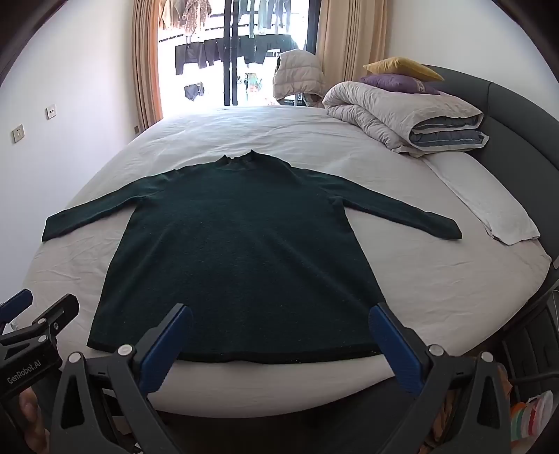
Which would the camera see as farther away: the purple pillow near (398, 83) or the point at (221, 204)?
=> purple pillow near (398, 83)
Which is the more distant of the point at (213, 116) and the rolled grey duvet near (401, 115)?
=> point at (213, 116)
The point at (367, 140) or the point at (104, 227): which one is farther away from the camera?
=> point at (367, 140)
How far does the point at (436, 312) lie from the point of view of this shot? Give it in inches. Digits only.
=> 10.9
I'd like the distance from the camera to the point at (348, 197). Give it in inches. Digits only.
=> 19.3
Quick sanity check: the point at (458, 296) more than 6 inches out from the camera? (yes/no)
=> yes
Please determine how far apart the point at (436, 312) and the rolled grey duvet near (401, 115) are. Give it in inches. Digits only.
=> 32.4
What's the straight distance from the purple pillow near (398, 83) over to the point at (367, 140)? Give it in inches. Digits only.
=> 16.3
